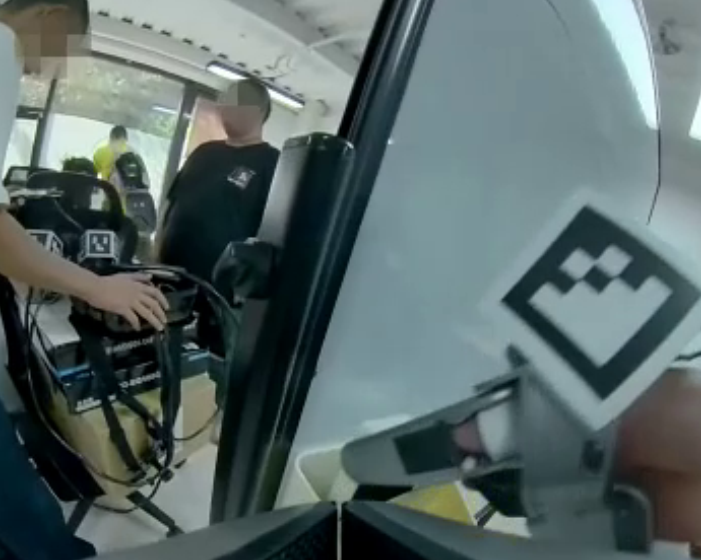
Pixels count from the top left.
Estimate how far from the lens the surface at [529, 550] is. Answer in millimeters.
51 millimeters.
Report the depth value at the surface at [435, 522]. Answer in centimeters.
7.3 centimeters.
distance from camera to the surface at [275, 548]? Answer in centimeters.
5.6 centimeters.
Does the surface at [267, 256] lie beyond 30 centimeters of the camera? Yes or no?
No.
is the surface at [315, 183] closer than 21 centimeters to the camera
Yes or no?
Yes.
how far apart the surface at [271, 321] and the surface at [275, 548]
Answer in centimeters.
11.0 centimeters.
